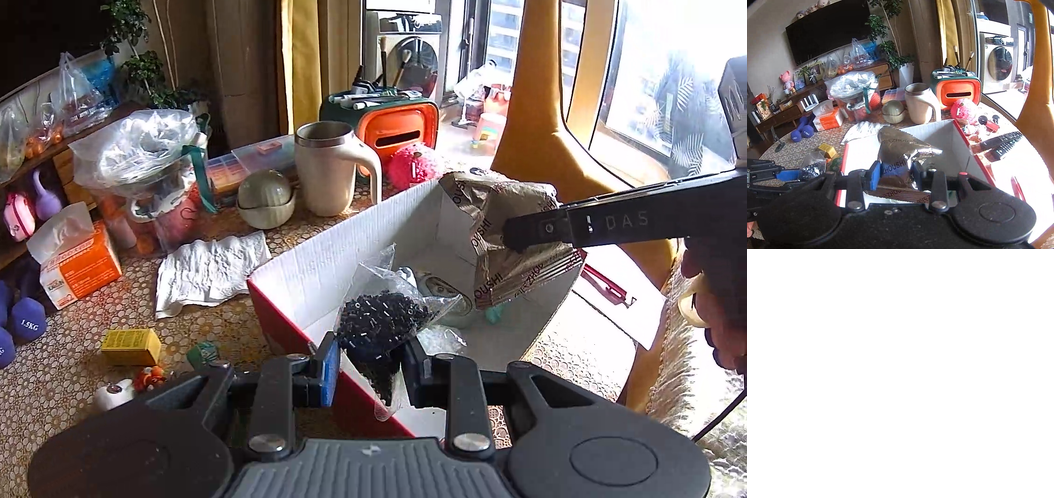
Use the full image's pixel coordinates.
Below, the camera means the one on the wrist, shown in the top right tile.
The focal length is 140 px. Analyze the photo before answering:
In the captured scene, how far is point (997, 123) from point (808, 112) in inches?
83.76

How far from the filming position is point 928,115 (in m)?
0.50

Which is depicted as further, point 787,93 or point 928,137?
point 787,93

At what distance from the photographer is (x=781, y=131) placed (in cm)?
178.4

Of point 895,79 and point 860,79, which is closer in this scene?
point 860,79

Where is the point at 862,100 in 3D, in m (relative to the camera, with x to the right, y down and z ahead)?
(-0.144, -0.124, 0.567)

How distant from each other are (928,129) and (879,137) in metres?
0.21

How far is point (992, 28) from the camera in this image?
1.09 metres

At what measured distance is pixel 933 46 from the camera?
1422mm

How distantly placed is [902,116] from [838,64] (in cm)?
151.3

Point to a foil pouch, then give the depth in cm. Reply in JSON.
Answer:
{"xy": [900, 151], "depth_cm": 13.6}

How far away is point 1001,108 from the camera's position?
3.652 feet

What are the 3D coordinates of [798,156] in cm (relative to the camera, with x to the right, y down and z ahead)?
(-43.8, 11.6, 51.4)

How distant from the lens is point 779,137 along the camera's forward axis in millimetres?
1679

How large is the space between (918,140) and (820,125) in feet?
1.95

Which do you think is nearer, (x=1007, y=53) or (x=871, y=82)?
(x=871, y=82)

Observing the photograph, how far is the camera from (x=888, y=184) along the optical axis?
0.421 feet

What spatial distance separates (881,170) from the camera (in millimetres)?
132
